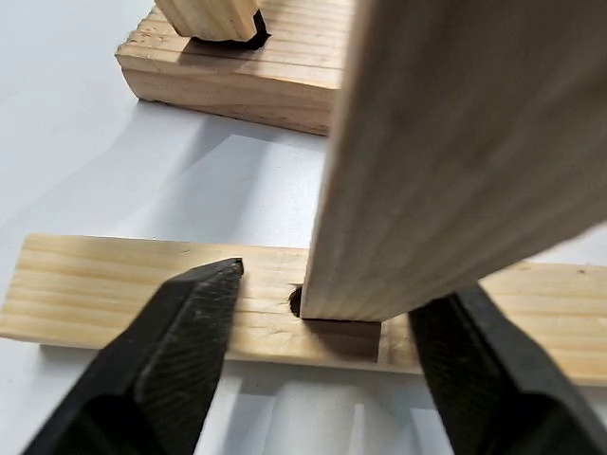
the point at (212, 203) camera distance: 13.4 centimetres.
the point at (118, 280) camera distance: 9.8 centimetres.
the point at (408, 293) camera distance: 6.3 centimetres.
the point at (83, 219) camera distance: 13.3 centimetres.
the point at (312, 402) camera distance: 9.8 centimetres.
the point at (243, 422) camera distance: 9.6 centimetres.
